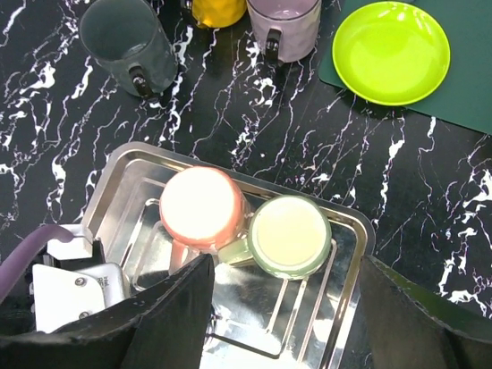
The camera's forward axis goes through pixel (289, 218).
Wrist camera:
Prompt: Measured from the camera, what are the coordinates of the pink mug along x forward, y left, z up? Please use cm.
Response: 34.2, 8.4, 1.0

